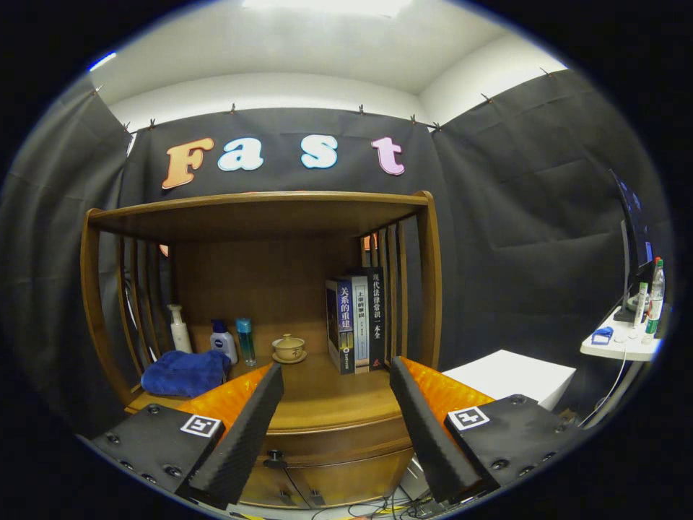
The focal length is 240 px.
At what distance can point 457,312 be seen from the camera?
132.1cm

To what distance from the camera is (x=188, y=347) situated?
0.48m

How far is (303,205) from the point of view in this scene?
342 mm

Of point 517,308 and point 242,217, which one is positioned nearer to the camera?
point 242,217

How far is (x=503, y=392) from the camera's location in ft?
1.47

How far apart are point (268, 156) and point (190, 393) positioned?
48.16 inches

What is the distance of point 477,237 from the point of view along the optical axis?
3.904 ft

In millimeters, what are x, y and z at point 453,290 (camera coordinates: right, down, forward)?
(652, 206, 1320)

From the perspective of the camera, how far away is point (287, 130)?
1147 mm

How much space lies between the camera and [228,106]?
109.5cm

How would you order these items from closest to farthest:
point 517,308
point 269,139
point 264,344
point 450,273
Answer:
point 264,344 < point 517,308 < point 269,139 < point 450,273

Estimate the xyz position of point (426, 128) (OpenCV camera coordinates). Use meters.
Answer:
(0.627, -1.151, 1.464)

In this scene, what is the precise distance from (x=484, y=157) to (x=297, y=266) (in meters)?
1.32

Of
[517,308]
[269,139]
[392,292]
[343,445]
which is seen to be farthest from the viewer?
[269,139]

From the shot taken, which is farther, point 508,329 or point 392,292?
point 508,329

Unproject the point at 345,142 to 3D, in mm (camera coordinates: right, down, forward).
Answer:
(3, -804, 1249)

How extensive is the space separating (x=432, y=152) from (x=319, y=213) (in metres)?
1.47

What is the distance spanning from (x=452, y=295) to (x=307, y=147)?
1291 millimetres

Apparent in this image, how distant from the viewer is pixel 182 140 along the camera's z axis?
933mm

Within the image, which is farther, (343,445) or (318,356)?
(318,356)

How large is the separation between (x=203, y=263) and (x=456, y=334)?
1.38 metres

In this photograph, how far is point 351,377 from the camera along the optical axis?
0.47 metres

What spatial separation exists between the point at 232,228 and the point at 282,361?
396 millimetres
